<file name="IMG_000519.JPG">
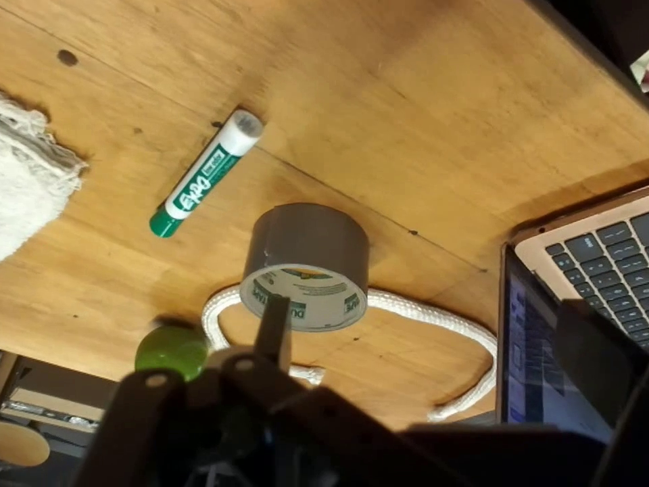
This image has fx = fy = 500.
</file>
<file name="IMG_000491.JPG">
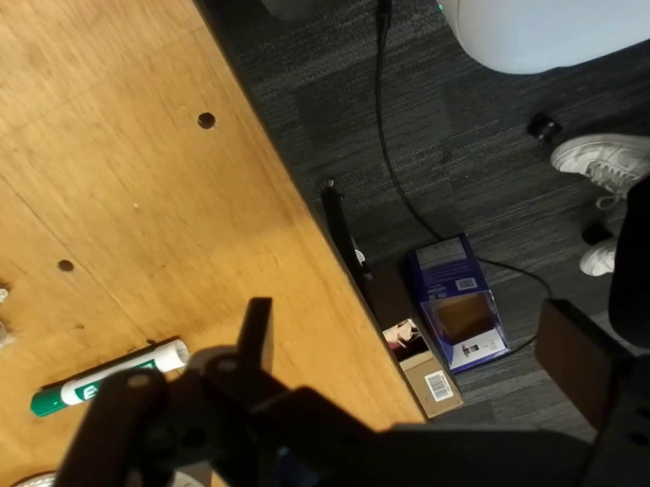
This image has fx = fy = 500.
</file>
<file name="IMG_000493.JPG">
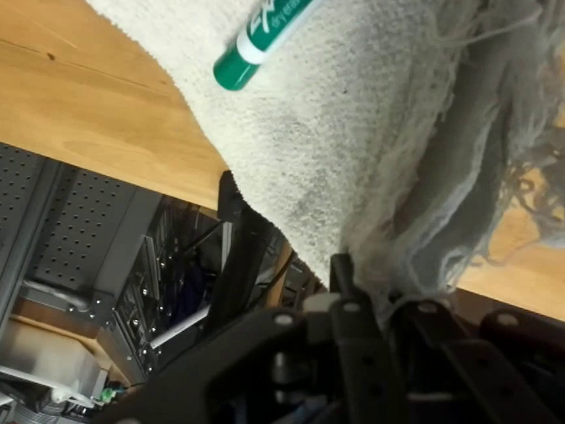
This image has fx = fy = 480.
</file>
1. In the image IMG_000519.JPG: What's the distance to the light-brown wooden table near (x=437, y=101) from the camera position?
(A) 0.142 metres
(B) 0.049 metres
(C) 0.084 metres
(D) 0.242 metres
D
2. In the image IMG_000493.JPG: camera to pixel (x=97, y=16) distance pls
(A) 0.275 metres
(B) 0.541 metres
A
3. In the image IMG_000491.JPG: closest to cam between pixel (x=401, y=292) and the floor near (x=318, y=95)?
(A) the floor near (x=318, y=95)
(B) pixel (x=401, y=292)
A
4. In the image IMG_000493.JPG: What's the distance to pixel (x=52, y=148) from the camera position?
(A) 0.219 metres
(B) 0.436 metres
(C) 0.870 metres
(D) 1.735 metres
B
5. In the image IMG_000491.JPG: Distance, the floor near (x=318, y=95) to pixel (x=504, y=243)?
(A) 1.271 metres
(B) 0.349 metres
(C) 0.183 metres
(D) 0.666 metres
D
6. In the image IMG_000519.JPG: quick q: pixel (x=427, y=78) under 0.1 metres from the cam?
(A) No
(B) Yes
A
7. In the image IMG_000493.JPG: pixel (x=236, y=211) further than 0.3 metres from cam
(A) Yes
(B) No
A
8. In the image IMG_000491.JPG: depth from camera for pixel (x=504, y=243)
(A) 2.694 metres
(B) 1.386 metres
B
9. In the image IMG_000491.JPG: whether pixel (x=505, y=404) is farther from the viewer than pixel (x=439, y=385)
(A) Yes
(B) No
A
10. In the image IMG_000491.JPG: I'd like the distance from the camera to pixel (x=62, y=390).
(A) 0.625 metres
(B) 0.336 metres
B
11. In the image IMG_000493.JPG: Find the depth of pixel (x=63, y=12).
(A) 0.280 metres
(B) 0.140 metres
A
